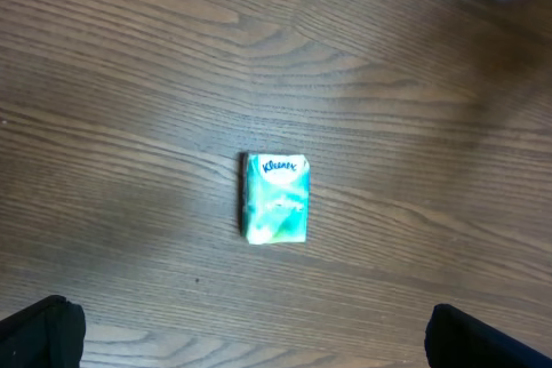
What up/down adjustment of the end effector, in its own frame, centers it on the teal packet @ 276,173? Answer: Move 0.053 m down.
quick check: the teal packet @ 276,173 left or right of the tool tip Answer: My answer: right.
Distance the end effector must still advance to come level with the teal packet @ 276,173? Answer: 0.210 m along the approach axis.
